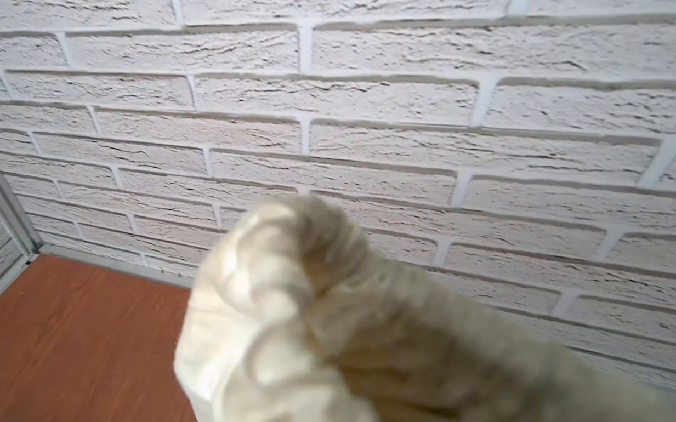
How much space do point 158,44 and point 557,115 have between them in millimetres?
403

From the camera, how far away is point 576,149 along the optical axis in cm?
40.4

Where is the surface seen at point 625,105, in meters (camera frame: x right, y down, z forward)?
(0.228, -0.080, 0.376)

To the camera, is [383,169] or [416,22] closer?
[416,22]

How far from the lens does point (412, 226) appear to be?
49.1 centimetres

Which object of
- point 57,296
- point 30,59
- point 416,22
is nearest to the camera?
point 416,22

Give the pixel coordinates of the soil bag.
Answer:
(307, 357)

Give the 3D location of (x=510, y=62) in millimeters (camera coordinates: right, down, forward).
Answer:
(139, -117, 364)

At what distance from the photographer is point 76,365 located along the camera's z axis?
484mm

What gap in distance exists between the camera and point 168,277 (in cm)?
64.2

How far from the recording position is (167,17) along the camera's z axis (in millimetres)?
374

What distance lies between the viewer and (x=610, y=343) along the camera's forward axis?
54.5 centimetres

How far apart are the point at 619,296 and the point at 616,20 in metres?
0.294

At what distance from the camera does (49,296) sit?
0.567 m

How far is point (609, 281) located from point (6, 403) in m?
0.789

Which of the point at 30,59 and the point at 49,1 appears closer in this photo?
the point at 49,1

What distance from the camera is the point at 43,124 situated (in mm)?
492

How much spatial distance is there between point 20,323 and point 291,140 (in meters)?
0.559
